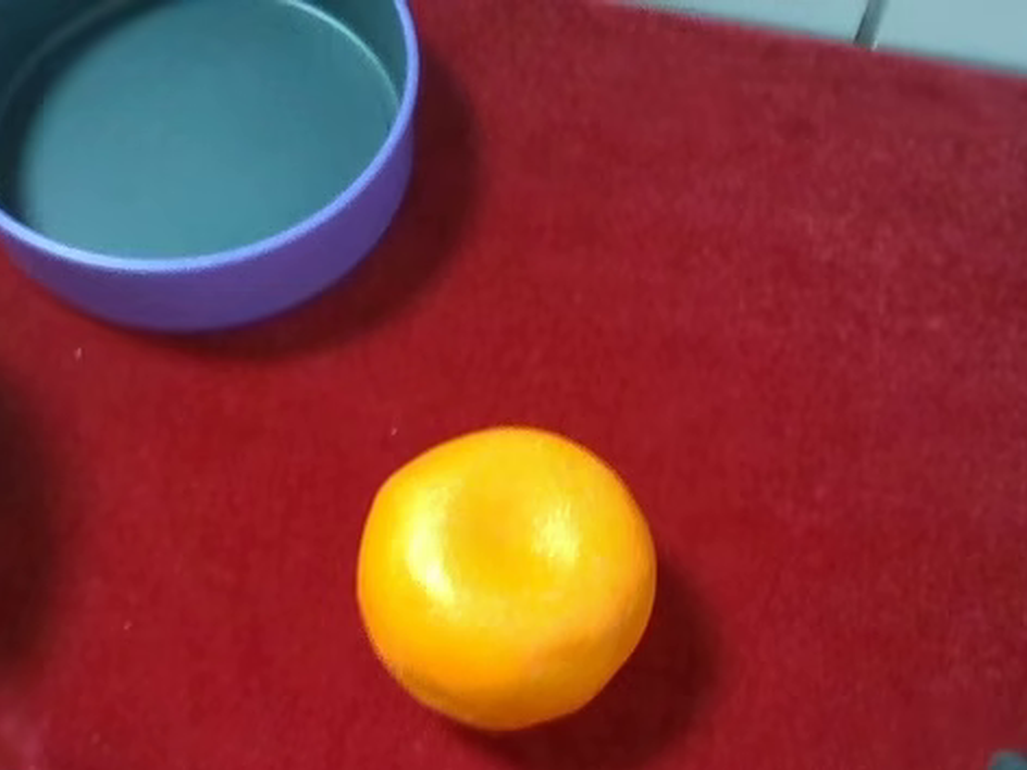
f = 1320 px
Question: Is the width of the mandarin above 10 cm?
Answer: Nope

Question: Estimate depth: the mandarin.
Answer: Approx. 30.5 cm

